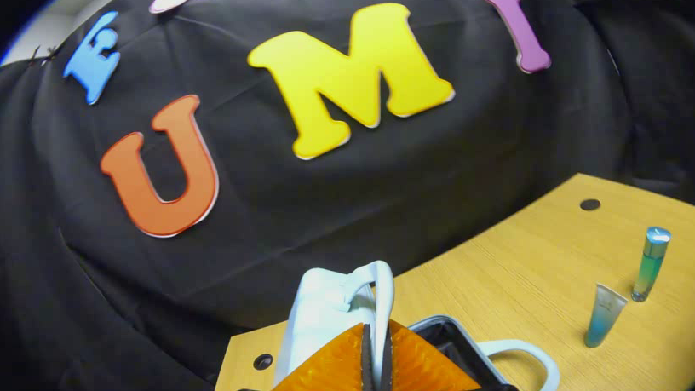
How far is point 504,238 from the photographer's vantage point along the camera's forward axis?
1.735ft

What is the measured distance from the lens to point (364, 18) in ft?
1.513

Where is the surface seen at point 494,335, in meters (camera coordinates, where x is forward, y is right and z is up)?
(0.319, 0.221, -0.245)

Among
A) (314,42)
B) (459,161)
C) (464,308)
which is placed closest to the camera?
(464,308)

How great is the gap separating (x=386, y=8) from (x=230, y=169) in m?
0.521

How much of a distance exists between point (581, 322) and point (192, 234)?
781 mm

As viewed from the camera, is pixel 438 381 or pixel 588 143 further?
pixel 588 143

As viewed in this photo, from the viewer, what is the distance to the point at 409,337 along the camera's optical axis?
109 mm

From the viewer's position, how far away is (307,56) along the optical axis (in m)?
0.482

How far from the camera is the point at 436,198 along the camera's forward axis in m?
0.576

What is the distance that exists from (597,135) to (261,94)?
945mm

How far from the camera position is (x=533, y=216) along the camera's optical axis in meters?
0.536

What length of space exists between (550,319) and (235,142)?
2.229ft

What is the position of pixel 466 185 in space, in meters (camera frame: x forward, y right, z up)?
(0.572, 0.269, 0.029)

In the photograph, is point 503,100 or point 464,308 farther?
point 503,100

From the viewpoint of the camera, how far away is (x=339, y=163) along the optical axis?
1.784 feet

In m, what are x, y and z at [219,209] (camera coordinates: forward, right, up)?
(0.553, -0.286, -0.031)

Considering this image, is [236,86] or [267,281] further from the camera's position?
[267,281]

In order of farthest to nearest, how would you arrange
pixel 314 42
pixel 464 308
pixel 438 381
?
pixel 314 42 → pixel 464 308 → pixel 438 381

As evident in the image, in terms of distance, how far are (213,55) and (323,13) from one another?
0.849 feet

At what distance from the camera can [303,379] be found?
7.6cm

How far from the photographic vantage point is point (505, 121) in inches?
20.88

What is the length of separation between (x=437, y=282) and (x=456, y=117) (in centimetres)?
40.3
